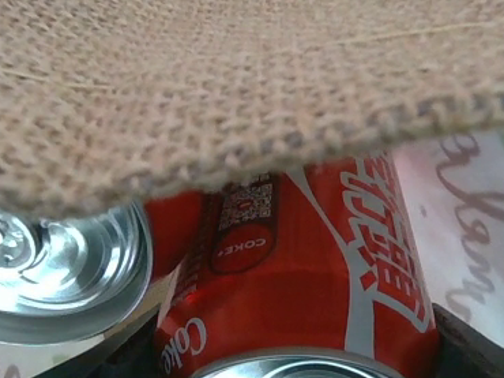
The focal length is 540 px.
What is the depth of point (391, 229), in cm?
12.1
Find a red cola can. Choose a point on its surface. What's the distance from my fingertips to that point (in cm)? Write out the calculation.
Where the fingertips would meet: pixel (298, 307), depth ~ 14.9 cm
Red cola can: pixel (297, 343), depth ~ 9.5 cm
Ahead = object depth - fingertip depth = 9.5 - 14.9 = -5.4 cm
Right of the fingertips ~ 0.0 cm
Down from the fingertips ~ 0.0 cm
Distance = sqrt(ahead**2 + right**2 + down**2) = sqrt((-5.4)**2 + 0.0**2 + 0.0**2) = 5.4 cm
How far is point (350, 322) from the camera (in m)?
0.099
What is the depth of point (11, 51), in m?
0.064
